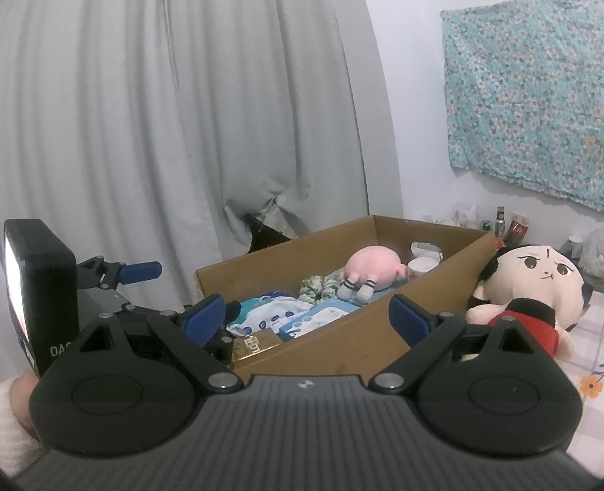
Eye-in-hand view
| depth at the surface at (340, 243) | 548 millimeters |
| range delta the surface at (122, 222) minus the surface at (296, 353) | 830 millimeters |
| direct distance the surface at (441, 125)–the surface at (340, 243) | 1446 millimeters |
| Euclidean the surface at (321, 135)–the surface at (296, 353) | 1435 millimeters |
| the surface at (253, 187) distance from lens | 1534 millimeters |
